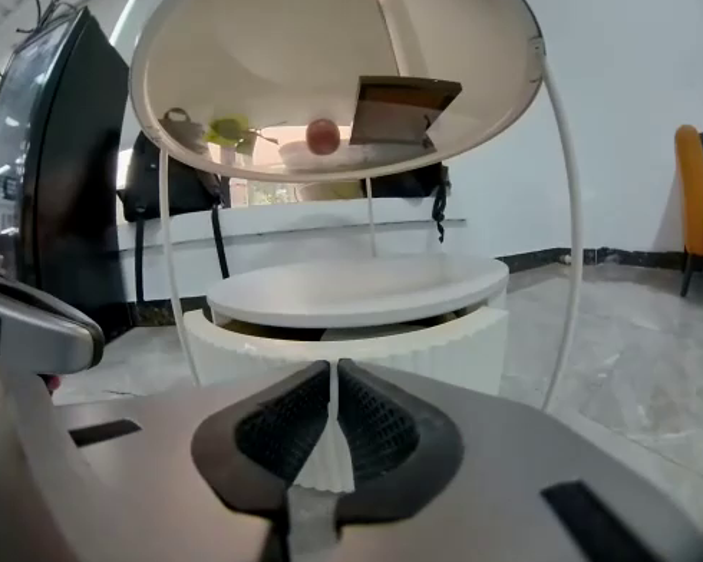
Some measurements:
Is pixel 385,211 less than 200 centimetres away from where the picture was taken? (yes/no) yes
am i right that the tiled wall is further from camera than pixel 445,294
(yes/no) I can't tell, because I don't see any tiled wall.
